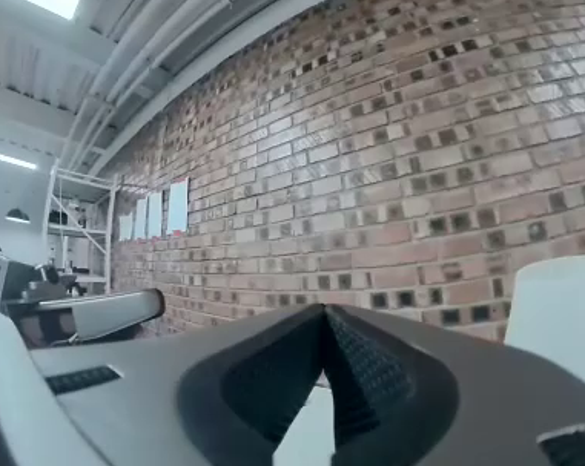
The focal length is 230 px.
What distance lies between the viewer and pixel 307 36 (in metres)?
0.772

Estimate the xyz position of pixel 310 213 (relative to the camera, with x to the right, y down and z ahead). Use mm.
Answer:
(58, -60, 733)

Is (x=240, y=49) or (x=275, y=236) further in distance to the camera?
(x=240, y=49)

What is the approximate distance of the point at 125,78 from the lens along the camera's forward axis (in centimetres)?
131.2

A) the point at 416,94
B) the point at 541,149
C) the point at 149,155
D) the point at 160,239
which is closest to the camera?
the point at 541,149

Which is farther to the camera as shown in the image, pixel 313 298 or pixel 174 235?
pixel 174 235

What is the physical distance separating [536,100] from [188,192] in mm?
1430

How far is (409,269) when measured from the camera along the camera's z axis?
0.560m

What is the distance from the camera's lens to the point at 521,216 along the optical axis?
396 millimetres

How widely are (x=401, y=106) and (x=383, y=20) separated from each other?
403mm

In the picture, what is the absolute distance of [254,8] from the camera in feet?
3.350

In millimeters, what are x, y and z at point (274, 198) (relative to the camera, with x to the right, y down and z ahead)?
(-67, -121, 821)

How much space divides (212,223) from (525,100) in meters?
1.197

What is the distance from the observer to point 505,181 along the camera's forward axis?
414 millimetres

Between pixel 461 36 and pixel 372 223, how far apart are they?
671 millimetres

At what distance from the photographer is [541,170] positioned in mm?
357

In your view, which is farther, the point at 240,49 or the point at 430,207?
the point at 240,49

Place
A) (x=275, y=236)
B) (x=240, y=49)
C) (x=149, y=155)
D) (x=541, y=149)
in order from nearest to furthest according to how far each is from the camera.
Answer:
1. (x=541, y=149)
2. (x=275, y=236)
3. (x=240, y=49)
4. (x=149, y=155)

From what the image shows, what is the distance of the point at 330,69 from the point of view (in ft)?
2.306

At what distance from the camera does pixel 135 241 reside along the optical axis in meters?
1.519

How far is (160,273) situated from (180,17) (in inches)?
56.00

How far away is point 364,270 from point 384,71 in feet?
2.080

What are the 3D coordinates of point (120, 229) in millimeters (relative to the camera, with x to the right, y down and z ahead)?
(-1413, 20, 1745)
